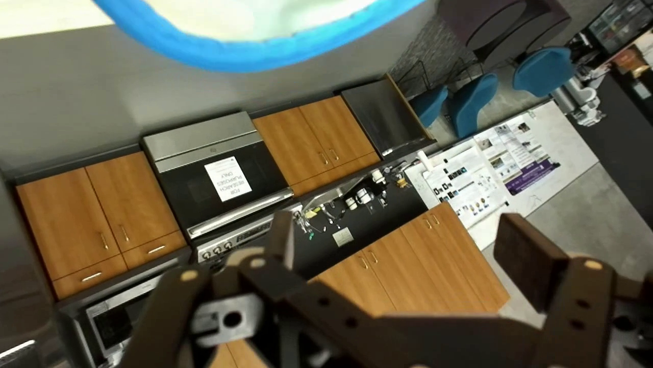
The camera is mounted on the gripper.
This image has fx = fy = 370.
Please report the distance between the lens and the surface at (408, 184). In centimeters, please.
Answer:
I'd say 383 cm.
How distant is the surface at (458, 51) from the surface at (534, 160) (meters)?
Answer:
1.85 m
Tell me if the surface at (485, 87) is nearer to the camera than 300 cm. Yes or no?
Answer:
No.
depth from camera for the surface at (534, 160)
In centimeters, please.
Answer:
It's 479 cm away.
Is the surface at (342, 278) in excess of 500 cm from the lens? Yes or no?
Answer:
No.
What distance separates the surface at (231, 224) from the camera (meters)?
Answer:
About 2.42 m.
